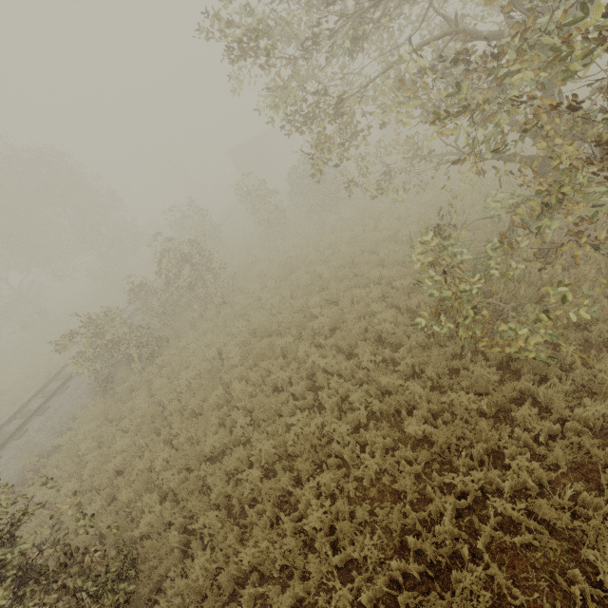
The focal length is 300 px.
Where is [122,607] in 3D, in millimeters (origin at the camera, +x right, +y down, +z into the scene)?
(-2999, 5004, 5012)

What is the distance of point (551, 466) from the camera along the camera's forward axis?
5016mm

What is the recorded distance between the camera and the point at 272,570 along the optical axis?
5457 millimetres

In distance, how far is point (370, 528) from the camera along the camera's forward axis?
5371 mm

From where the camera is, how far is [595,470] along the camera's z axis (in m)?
4.79

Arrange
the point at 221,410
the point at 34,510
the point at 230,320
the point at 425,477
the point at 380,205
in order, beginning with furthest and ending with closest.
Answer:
the point at 380,205 → the point at 230,320 → the point at 221,410 → the point at 425,477 → the point at 34,510

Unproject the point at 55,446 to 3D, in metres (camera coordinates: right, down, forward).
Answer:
(-8.96, 5.16, 10.97)

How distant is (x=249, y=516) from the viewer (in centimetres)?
614

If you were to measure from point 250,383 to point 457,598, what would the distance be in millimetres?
6748

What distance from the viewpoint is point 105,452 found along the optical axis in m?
9.09

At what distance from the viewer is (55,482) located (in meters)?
9.81

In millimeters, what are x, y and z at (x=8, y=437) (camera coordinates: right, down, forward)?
(-11263, 5080, 11570)

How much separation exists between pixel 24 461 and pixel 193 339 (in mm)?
6632

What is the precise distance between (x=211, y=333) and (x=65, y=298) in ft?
95.7

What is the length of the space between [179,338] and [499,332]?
12568 millimetres

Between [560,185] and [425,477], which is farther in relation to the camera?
[425,477]

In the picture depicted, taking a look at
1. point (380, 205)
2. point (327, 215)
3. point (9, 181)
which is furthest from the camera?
point (9, 181)

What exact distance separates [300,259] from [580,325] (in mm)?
10246

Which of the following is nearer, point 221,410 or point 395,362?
point 395,362

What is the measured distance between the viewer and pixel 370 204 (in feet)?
58.4

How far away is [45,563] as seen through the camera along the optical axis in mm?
4168

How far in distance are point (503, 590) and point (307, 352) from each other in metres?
6.26

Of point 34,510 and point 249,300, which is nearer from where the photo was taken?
point 34,510
